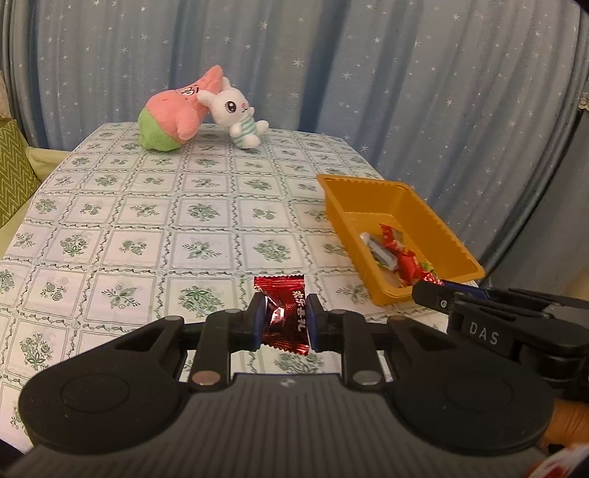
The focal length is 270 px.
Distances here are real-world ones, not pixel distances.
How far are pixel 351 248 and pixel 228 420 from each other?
0.371 metres

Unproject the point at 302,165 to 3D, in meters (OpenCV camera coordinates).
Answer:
(0.036, -0.159, 0.637)

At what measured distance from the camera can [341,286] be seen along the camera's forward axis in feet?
1.209

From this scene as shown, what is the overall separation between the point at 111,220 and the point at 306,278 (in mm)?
315

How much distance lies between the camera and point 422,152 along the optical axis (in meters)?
0.919

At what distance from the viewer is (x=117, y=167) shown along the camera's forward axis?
485 millimetres

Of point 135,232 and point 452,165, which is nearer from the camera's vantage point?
point 135,232

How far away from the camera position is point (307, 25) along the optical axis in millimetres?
631

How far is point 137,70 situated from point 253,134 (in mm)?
579

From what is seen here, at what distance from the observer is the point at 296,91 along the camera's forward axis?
0.762 m

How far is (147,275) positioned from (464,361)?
1.121 ft

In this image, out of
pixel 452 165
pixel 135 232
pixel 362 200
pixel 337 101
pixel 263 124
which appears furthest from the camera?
pixel 452 165

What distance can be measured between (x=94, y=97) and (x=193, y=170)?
760mm

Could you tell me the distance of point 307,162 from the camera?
0.659 metres

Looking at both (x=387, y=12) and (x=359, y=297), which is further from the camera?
(x=387, y=12)

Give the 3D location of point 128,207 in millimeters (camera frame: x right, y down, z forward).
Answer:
(-263, -42, 403)

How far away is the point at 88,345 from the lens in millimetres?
220

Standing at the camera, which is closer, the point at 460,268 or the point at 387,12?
the point at 460,268

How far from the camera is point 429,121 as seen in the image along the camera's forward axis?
850mm

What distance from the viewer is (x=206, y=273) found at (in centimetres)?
34.0

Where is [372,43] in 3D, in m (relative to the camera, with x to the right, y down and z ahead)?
(0.275, -0.608, 0.698)

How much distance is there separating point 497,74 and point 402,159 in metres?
0.584

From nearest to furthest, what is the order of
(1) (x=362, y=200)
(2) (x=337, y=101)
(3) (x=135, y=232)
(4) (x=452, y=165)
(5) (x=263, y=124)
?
(3) (x=135, y=232), (1) (x=362, y=200), (5) (x=263, y=124), (2) (x=337, y=101), (4) (x=452, y=165)
